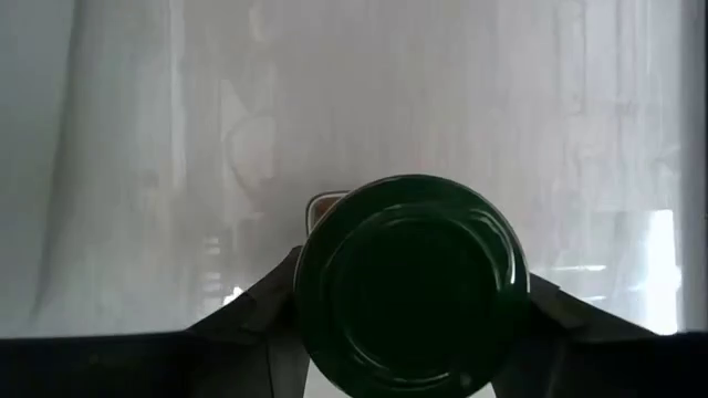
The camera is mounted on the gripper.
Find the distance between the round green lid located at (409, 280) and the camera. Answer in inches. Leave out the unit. 2.8
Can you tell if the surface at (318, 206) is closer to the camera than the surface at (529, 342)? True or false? False.
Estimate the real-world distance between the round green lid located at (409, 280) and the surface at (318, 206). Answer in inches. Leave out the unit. 4.1
